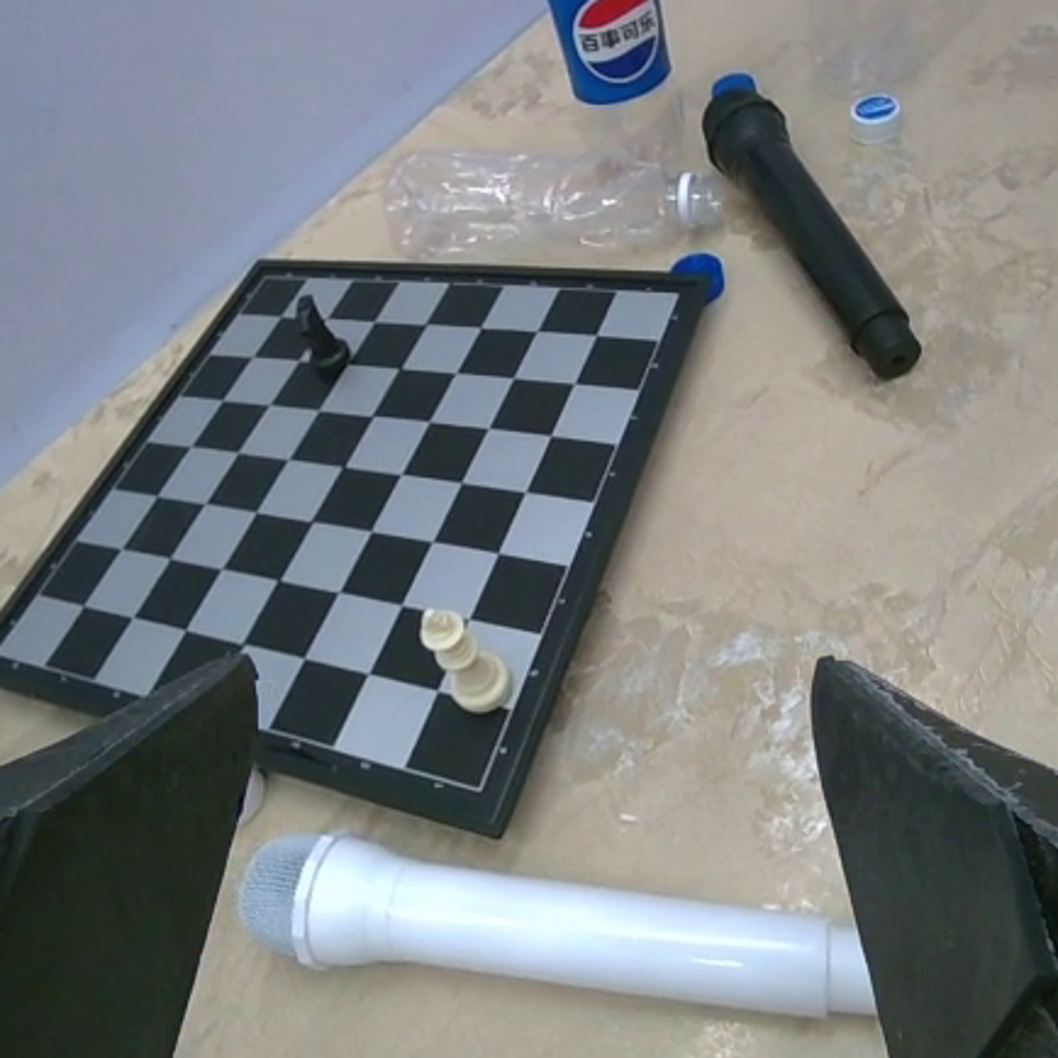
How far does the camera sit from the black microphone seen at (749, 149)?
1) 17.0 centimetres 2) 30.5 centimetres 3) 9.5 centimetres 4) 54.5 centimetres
4

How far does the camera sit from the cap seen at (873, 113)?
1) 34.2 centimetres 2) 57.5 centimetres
2

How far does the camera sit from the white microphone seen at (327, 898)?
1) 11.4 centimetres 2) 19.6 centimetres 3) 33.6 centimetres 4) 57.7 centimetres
3

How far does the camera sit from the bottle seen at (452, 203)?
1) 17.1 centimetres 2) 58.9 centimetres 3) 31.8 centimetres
2

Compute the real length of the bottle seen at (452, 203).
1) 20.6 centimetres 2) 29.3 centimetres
1

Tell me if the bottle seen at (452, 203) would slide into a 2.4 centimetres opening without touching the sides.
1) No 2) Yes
1

